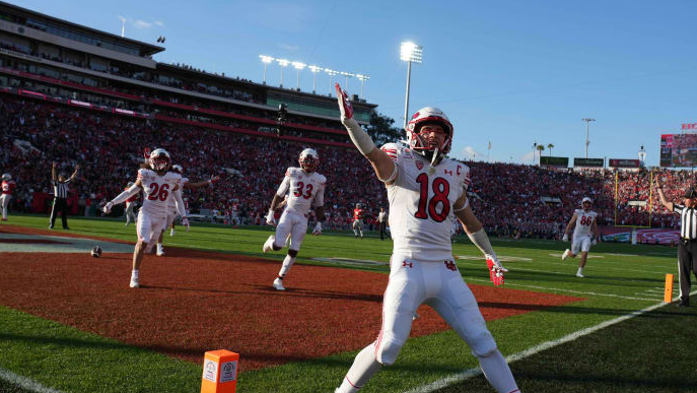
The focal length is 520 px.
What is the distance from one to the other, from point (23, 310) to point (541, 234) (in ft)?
156

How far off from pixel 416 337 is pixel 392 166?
10.1ft

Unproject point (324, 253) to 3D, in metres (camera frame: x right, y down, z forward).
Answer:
(-0.79, 1.86, 16.90)

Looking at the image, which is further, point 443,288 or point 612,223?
point 612,223

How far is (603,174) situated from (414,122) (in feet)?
222

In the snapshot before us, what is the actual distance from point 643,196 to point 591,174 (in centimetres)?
748

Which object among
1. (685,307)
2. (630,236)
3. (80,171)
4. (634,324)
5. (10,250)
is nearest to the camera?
(634,324)

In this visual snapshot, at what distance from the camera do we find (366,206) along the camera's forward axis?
4921 cm

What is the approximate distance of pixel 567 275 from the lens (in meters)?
13.9

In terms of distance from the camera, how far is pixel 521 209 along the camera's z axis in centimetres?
5578

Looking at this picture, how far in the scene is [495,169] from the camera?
6384cm

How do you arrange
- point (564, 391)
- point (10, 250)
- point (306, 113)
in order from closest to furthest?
point (564, 391)
point (10, 250)
point (306, 113)

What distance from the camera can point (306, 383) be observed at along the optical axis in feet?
13.8

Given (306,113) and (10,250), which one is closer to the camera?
(10,250)

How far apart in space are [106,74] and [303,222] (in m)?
54.2

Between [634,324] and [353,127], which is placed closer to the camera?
[353,127]

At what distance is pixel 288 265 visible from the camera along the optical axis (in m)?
8.81

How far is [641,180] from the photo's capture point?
60860 millimetres

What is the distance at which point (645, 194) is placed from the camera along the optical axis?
5829 cm

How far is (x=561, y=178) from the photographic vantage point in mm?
63947

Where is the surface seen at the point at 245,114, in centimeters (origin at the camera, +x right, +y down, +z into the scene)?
(-1320, -1050, 6593)

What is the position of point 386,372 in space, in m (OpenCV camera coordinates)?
(0.34, 1.58, 4.66)

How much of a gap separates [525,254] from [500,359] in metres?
20.2
